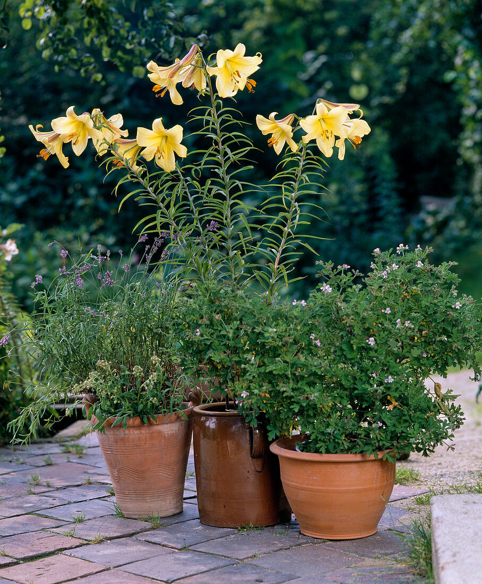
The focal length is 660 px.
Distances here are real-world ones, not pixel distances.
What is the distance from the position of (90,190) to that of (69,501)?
17.3ft

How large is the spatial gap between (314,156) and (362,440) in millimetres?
1168

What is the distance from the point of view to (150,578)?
217 cm

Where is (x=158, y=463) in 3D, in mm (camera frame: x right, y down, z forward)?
(-347, 727, 2793)

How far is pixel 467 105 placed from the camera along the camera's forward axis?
27.6ft

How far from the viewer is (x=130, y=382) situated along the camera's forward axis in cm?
281

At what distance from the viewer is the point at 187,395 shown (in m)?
3.10

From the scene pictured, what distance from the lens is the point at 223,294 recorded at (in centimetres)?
262

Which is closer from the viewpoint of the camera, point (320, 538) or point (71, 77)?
point (320, 538)

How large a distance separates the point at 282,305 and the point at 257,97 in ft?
21.5

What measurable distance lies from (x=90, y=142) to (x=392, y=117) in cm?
593

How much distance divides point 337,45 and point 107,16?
7.20 meters

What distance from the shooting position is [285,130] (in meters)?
2.68

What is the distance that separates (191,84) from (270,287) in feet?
2.94

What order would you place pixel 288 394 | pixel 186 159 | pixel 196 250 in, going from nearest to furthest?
pixel 288 394 < pixel 196 250 < pixel 186 159

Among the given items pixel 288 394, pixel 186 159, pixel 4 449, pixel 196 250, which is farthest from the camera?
pixel 186 159

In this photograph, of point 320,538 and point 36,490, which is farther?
point 36,490

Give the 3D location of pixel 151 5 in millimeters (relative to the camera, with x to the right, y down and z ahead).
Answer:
(-603, -1921, 4422)

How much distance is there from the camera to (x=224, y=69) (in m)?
2.53

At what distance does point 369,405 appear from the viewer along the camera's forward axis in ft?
8.36

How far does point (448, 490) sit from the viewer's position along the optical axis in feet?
10.0

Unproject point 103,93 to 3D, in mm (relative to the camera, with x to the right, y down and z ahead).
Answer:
(-1670, -2413, 8023)

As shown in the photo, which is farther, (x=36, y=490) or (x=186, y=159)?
(x=186, y=159)
